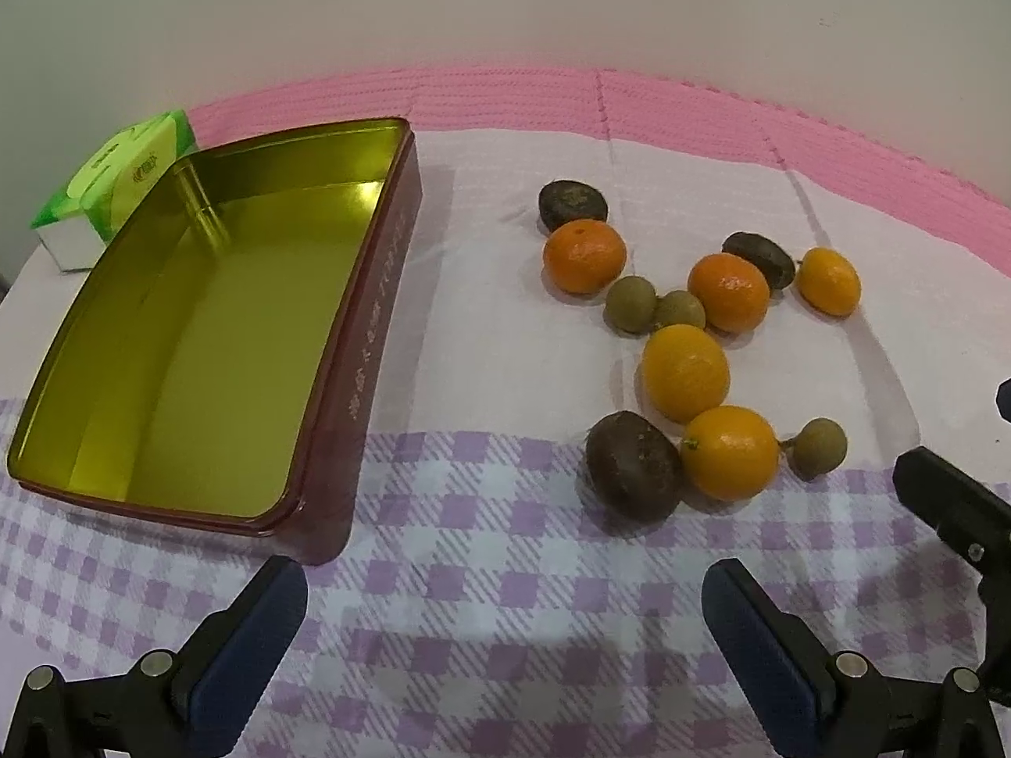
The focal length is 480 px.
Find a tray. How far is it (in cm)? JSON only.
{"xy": [204, 384], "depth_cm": 20.5}
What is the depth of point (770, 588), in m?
0.160
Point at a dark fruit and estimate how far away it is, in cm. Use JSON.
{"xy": [634, 462], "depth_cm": 15.5}
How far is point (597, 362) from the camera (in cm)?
20.8
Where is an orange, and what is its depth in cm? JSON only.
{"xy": [686, 377], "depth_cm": 17.3}
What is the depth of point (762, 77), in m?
0.334
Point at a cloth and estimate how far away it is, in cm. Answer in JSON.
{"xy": [503, 709], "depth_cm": 13.9}
